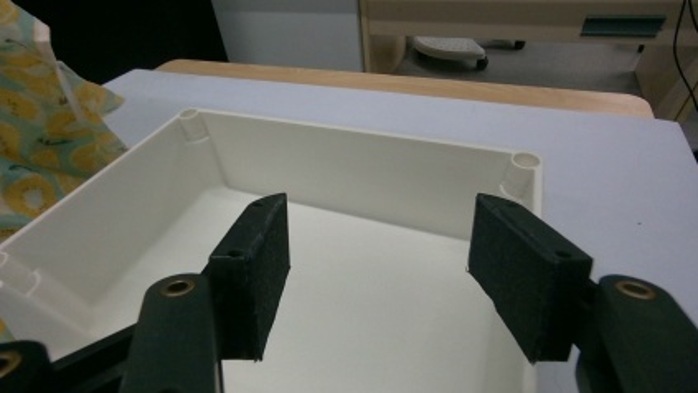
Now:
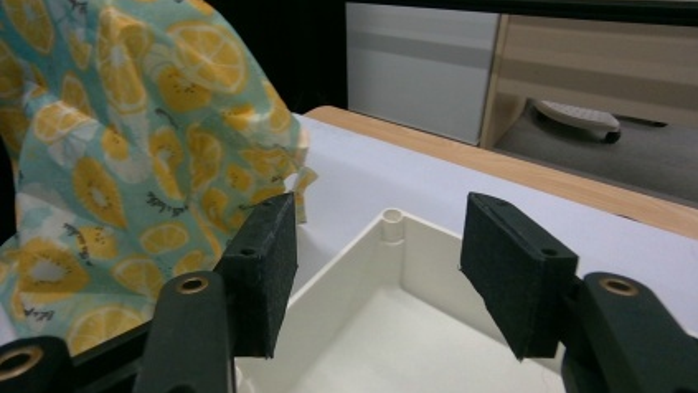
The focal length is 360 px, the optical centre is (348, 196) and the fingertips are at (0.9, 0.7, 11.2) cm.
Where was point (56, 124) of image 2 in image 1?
out of view
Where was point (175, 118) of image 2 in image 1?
out of view
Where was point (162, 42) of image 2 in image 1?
out of view
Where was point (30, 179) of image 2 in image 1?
out of view
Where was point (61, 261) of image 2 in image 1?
out of view
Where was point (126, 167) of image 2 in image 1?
out of view
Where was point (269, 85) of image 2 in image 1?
out of view
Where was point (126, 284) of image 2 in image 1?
out of view
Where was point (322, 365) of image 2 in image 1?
[147, 264]
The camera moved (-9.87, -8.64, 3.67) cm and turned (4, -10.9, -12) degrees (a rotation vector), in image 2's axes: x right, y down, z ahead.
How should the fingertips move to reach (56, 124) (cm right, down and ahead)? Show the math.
Match in image 1: out of view, so can't triangulate
Estimated depth ~ 21.4 cm
Right of the camera ~ -17.6 cm
Down from the camera ~ -4.3 cm
From the fingertips = (right, down, depth) - fingertips = (-17.6, -4.3, 21.4) - (0.9, 0.7, 11.2) = (-18.5, -5.0, 10.2) cm
Between the fingers? no
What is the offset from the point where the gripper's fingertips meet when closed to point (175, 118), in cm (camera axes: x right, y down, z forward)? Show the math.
Match in image 1: out of view, so can't triangulate
Estimated depth ~ 21.9 cm
Right of the camera = (x - centre x) * depth / focal length = (175 - 348) * 21.9 / 360 = -10.5 cm
Down from the camera = (y - centre y) * depth / focal length = (118 - 196) * 21.9 / 360 = -4.7 cm
From the fingertips = (right, down, depth) - fingertips = (-10.5, -4.7, 21.9) - (0.9, 0.7, 11.2) = (-11.4, -5.4, 10.7) cm
Between the fingers? no
